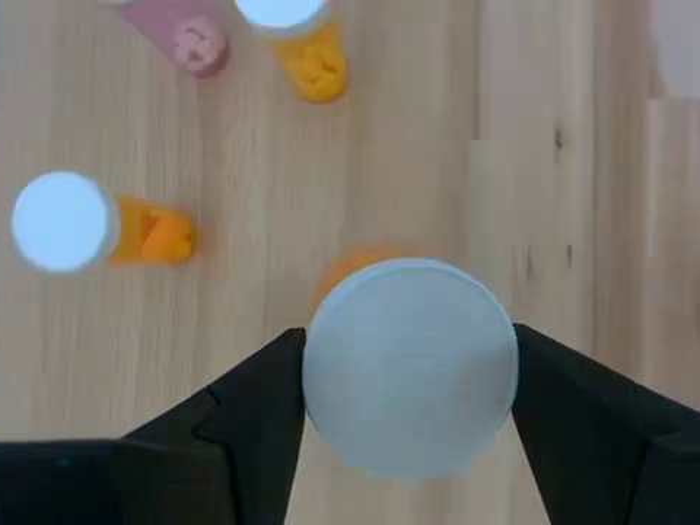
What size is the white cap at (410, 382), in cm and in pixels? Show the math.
True size ~ 4.4 cm
Endpoints: (410, 258), (410, 479)
Size in pixels = 479 - 258 = 221 px
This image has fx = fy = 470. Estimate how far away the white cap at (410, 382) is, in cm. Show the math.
Depth = focal length * true size / size in pixels = 470 * 4.4 / 221 = 9.4 cm
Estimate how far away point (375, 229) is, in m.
0.18
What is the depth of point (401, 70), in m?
0.18
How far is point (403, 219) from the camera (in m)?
0.17
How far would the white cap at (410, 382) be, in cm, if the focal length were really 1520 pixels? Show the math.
Depth = focal length * true size / size in pixels = 1520 * 4.4 / 221 = 30.3 cm
